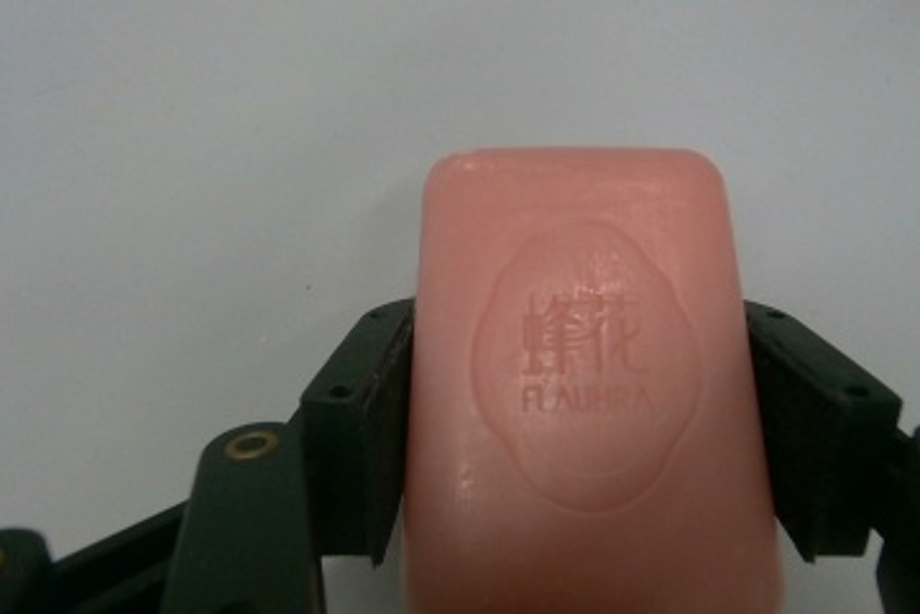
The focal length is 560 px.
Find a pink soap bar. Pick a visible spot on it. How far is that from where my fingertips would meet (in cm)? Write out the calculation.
Where the fingertips would meet: at (561, 339), depth ≈ 11.2 cm
Pink soap bar: at (589, 495), depth ≈ 6.5 cm
Forward = object depth - fingertip depth = 6.5 - 11.2 = -4.7 cm
Right of the fingertips ≈ -0.1 cm
Down from the fingertips ≈ 1.6 cm
Straight-line distance = sqrt(forward^2 + right^2 + down^2) = sqrt((-4.7)^2 + (-0.1)^2 + 1.6^2) = 5.0 cm
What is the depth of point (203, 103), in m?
0.131
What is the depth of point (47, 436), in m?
0.105
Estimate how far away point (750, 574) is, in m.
0.065
